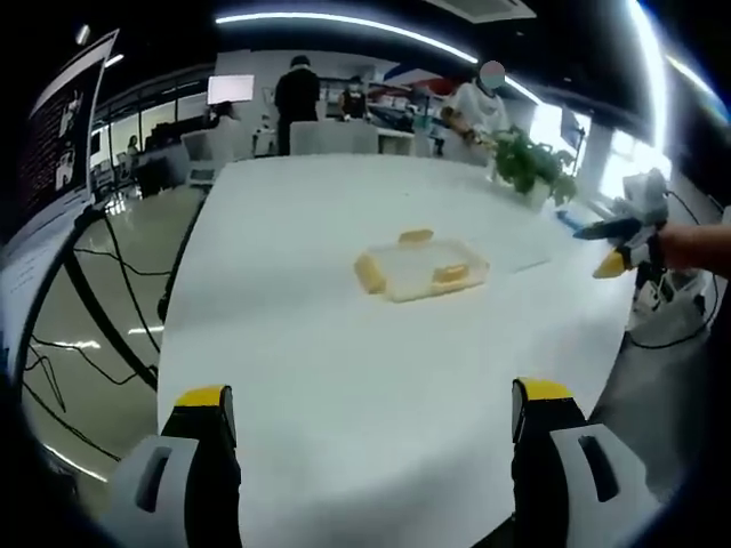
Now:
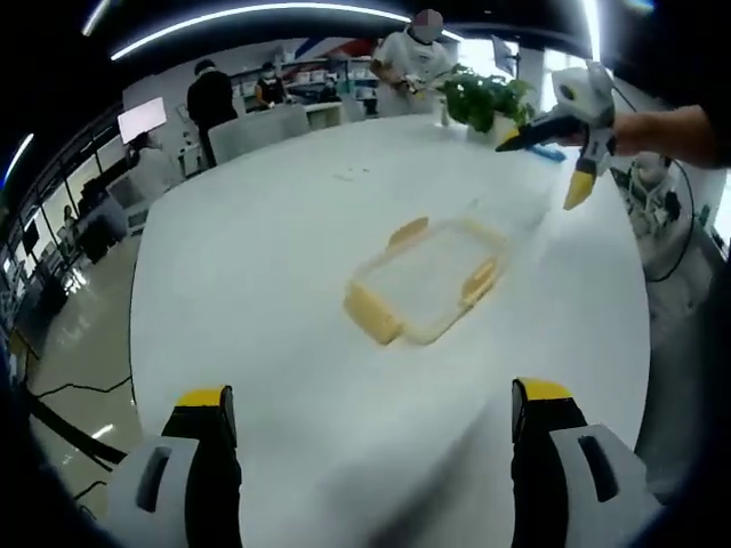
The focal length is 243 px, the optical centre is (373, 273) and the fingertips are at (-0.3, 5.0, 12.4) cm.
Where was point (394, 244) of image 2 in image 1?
[403, 241]
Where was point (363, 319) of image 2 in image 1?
[362, 275]
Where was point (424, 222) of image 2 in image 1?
[429, 234]
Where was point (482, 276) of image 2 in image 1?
[452, 274]
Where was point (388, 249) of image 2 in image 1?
[398, 243]
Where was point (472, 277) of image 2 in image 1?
[442, 270]
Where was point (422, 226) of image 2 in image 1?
[427, 236]
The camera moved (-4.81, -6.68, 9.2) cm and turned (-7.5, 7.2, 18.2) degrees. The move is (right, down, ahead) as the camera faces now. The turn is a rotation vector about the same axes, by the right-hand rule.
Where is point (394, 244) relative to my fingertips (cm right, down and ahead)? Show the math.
Match in image 1: (403, 241)
Lens distortion: small
Without the rotation = (403, 241) rotated by (7.5, -7.2, -18.2) degrees = (356, 205)
Disparity in y = 205 − 244 = -39 px
Pixels from centre = 205 − 273 = -68 px
Depth = (focal length × move down − pixels from centre × move ahead) ÷ disparity = (243 × (-6.68) − (-68) × 9.2) ÷ (-39) = (-1623.24 − (-625.6)) ÷ (-39) = -997.64 ÷ (-39) = 25.6 cm
Right of the camera = (x − centre x) × depth ÷ focal length = (394 − 373) × 25.6 ÷ 243 = 2.2 cm
Down from the camera = (y − centre y) × depth ÷ focal length = (244 − 273) × 25.6 ÷ 243 = -3.1 cm
Offset = (right, down, depth) − fingertips = (2.2, -3.1, 25.6) − (-0.3, 5.0, 12.4) = (2.5, -8.1, 13.2) cm
Would closing now pinch that exact spot? no
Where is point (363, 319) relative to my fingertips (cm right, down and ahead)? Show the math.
Match in image 1: (362, 275)
Lens distortion: small
Without the rotation = (362, 275) rotated by (7.5, -7.2, -18.2) degrees = (327, 252)
Disparity in y = 252 − 319 = -67 px
Pixels from centre = 252 − 273 = -21 px
Depth = (focal length × move down − pixels from centre × move ahead) ÷ disparity = (243 × (-6.68) − (-21) × 9.2) ÷ (-67) = (-1623.24 − (-193.2)) ÷ (-67) = -1430.04 ÷ (-67) = 21.3 cm
Right of the camera = (x − centre x) × depth ÷ focal length = (363 − 373) × 21.3 ÷ 243 = -0.9 cm
Down from the camera = (y − centre y) × depth ÷ focal length = (319 − 273) × 21.3 ÷ 243 = 4.0 cm
Offset = (right, down, depth) − fingertips = (-0.9, 4.0, 21.3) − (-0.3, 5.0, 12.4) = (-0.6, -1.0, 8.9) cm
Would closing now pinch that exact spot? no
